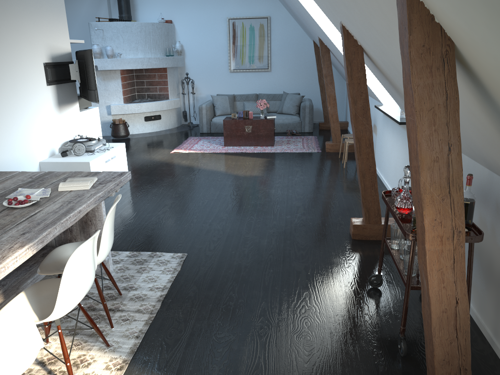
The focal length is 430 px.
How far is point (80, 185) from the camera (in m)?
3.021
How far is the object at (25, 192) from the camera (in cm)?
287.5
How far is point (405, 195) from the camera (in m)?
2.487
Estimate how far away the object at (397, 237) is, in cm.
281.5
